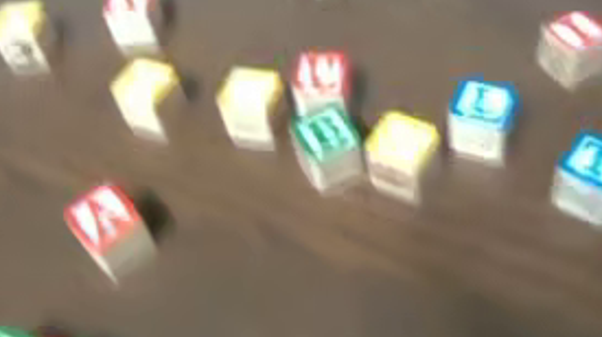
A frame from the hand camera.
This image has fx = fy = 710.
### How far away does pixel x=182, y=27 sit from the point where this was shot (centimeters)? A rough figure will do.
It's 51 cm away.

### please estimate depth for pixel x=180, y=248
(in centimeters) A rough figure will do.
Depth: 39 cm.

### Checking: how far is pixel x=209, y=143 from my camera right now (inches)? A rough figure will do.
Depth: 17 in.

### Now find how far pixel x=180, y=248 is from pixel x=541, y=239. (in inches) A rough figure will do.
The distance is about 7 in.

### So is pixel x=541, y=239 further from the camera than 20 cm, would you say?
Yes

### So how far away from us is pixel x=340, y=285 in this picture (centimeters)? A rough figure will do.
Maybe 36 cm.

